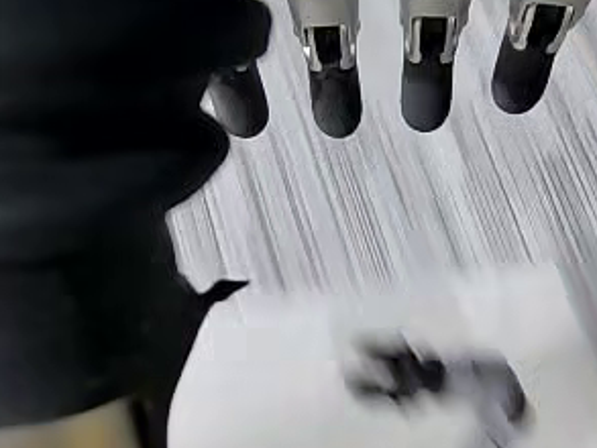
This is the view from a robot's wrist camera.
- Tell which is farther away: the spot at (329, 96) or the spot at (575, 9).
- the spot at (329, 96)
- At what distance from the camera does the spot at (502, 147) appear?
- approx. 25.3 in
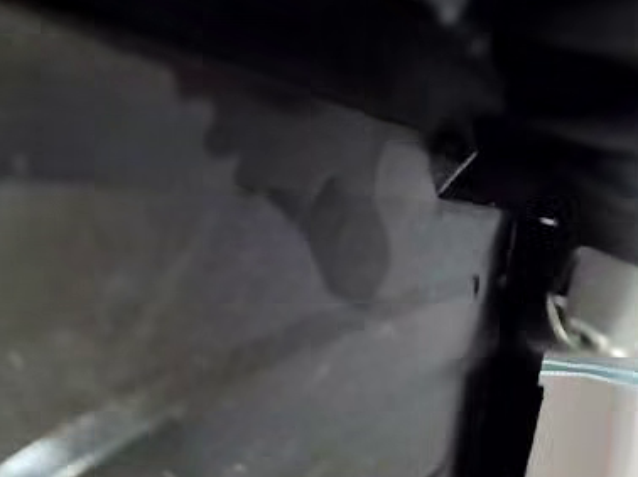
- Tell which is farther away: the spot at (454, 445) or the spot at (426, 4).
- the spot at (454, 445)
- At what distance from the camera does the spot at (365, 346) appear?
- approx. 4.5 in
